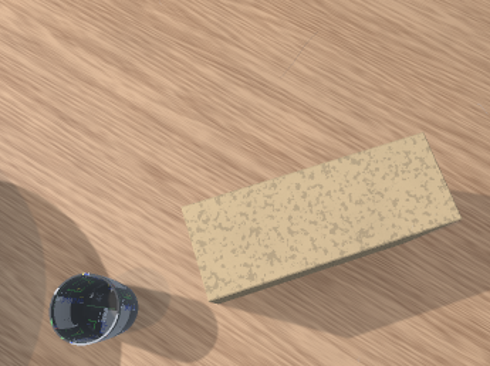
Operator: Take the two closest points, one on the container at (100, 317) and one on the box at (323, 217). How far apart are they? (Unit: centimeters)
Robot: 5 centimeters
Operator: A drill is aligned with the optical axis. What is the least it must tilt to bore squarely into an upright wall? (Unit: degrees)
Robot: 75°
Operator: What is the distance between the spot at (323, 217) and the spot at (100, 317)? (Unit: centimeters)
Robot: 18 centimeters
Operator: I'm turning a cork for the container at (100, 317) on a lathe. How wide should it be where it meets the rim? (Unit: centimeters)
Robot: 4 centimeters
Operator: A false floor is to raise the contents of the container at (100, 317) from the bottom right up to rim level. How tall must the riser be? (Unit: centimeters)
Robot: 6 centimeters
